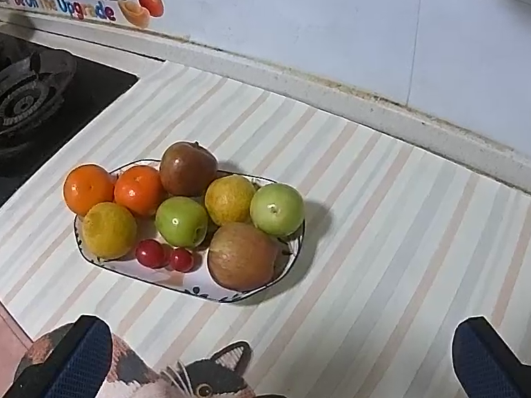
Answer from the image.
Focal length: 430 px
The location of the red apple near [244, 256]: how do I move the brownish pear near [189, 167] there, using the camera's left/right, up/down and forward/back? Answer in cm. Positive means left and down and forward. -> (-6.6, +8.7, -6.5)
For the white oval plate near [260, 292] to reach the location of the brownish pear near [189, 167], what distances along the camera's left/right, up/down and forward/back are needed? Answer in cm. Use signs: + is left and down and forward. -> (+7.8, -13.1, +1.8)
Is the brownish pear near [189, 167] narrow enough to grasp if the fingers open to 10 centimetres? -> yes
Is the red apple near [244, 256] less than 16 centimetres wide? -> yes
